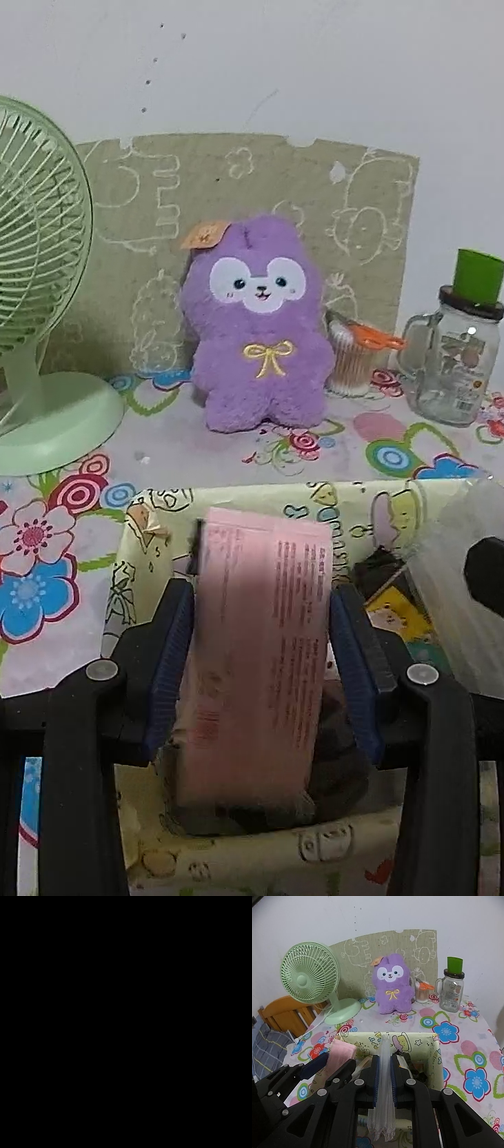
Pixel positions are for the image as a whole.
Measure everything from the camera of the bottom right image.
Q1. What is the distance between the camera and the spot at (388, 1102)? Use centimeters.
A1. 8.3 centimeters

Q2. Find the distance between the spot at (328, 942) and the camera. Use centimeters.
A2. 40.5 centimeters

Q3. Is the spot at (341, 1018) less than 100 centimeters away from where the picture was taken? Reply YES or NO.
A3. YES

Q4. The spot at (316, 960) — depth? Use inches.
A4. 10.3 inches

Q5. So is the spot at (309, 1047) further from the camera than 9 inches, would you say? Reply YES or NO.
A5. YES

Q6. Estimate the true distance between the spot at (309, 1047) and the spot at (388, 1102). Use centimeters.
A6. 38.4 centimeters

